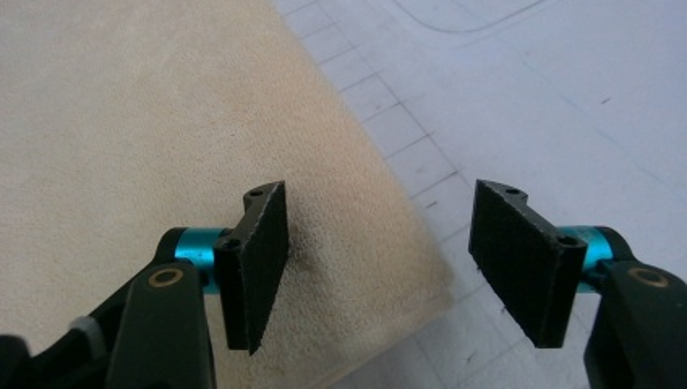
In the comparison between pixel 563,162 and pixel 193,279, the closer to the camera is pixel 193,279.
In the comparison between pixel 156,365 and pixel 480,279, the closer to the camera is pixel 156,365.
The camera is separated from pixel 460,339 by 0.111 m.
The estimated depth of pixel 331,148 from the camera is 0.125 m.
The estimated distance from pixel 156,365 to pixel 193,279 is 0.019 m.
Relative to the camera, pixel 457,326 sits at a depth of 0.113 m.
